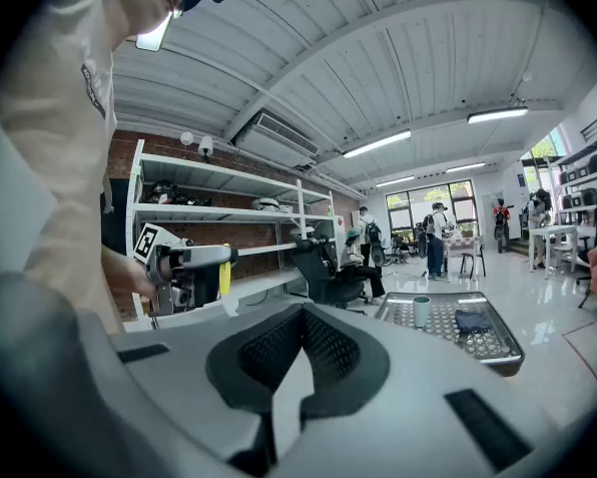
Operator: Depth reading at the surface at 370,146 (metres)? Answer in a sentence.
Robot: From the lens, the surface at 370,146 is about 2.11 metres away.
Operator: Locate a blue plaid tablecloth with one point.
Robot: This photo doesn't show any blue plaid tablecloth.
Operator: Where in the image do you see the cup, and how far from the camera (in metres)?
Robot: 421,311, 0.49 metres
